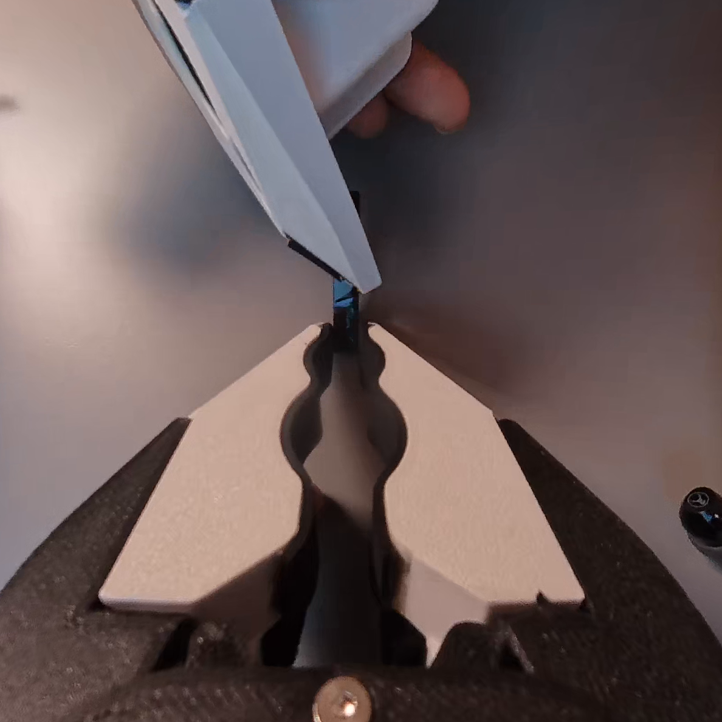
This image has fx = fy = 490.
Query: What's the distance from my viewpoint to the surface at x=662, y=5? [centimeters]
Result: 18 centimeters or so.
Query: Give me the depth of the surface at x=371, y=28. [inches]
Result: 4 inches.
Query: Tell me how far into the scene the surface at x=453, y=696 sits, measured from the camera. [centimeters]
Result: The camera is 5 centimeters from the surface at x=453, y=696.
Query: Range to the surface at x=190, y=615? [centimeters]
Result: 6 centimeters from the camera.
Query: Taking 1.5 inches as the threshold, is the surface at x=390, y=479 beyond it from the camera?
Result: yep
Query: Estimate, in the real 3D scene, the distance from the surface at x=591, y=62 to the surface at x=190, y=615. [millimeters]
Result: Somewhere around 204 millimeters.
